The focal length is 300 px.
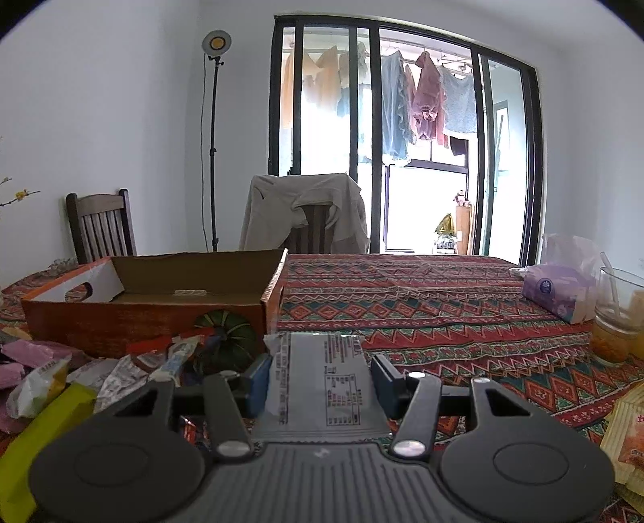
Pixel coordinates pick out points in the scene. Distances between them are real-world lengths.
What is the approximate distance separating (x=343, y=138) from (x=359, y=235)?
1186 millimetres

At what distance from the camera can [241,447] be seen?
5.6 cm

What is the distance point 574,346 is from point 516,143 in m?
2.83

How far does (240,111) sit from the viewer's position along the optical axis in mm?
1712

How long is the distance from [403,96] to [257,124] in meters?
1.41

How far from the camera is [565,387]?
0.21 metres

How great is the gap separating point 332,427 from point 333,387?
0.02 meters

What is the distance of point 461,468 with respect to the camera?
46 millimetres

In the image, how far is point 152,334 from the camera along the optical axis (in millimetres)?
238

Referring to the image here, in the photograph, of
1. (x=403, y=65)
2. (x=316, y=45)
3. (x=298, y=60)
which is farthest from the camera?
(x=403, y=65)

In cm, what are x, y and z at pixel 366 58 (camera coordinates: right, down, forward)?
(33.4, -179.1, 177.7)

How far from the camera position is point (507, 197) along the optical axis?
2.31 m

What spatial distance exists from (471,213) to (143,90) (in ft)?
12.62

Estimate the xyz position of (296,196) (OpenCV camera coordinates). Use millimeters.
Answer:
(-112, -398, 1213)

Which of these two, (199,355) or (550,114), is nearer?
(199,355)

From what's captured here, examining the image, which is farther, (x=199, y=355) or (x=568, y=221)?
(x=568, y=221)

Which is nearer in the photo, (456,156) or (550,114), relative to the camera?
(550,114)

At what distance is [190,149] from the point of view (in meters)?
1.74

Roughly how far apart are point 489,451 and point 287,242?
125.3 centimetres

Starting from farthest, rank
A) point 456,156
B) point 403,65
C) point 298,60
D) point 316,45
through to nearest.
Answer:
point 456,156 → point 403,65 → point 316,45 → point 298,60

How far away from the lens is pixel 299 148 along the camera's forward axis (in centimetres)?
190.2

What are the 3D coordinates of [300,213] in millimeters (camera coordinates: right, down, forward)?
(-97, -326, 1225)

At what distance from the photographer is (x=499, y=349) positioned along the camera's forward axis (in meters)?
0.29
